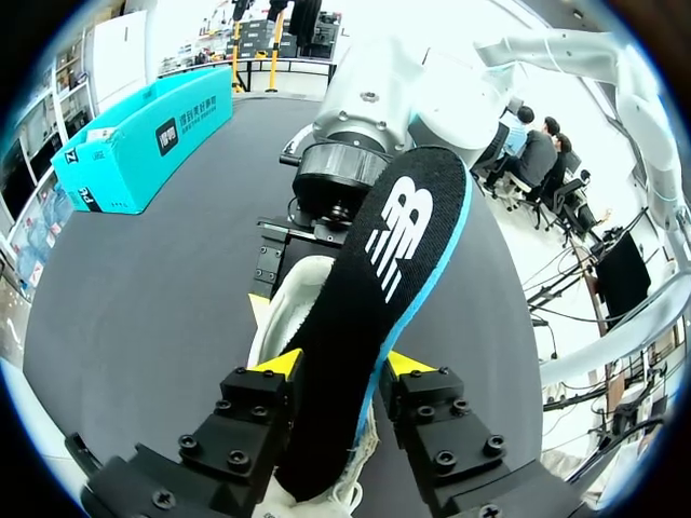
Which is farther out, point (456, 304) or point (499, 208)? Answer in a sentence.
The more distant is point (499, 208).
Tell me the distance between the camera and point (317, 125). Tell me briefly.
19 cm or so.
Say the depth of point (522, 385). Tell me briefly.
Close to 23 cm.
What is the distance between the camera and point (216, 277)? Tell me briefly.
24 cm.
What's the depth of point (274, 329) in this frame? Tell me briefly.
Looks like 15 cm.
